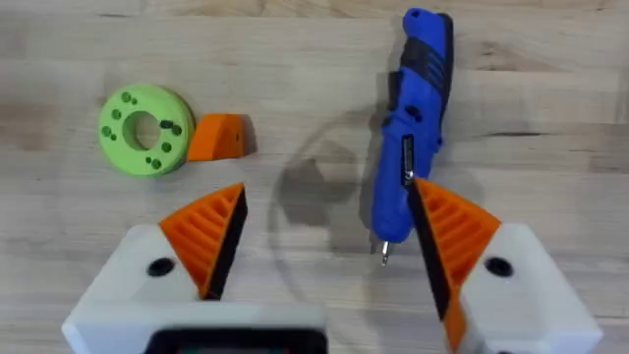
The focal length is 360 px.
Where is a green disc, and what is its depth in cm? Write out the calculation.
Position in the image: (139, 98)
Edges: (129, 172), (159, 87)
Size in pixels = √((159 - 129)² + (172 - 87)²) = 90 px
Actual size ≈ 8.7 cm
Distance from the camera = focal length · actual size / size in pixels = 360 · 8.7 / 90 = 34.8 cm
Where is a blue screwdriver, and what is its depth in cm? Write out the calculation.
Position in the image: (420, 83)
Edges: (382, 134), (442, 143)
Size in pixels = √((442 - 382)² + (143 - 134)²) = 61 px
Actual size ≈ 5.4 cm
Distance from the camera = focal length · actual size / size in pixels = 360 · 5.4 / 61 = 31.9 cm
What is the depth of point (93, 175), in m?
0.369
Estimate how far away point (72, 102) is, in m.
0.364
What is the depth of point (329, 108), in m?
0.348
